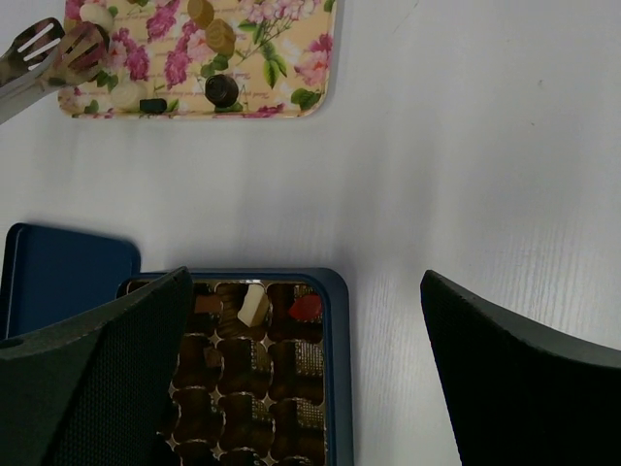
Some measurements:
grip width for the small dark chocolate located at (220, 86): 3 centimeters
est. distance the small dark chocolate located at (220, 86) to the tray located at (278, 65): 5 centimeters
